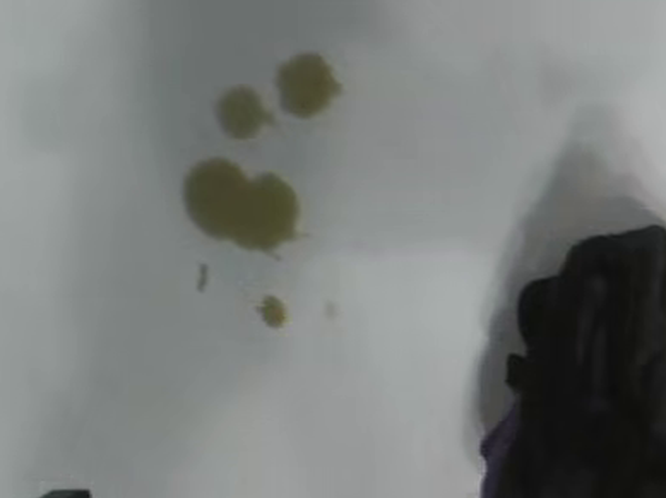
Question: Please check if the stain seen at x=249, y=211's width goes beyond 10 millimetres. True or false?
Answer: True

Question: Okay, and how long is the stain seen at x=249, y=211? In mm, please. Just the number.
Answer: 40

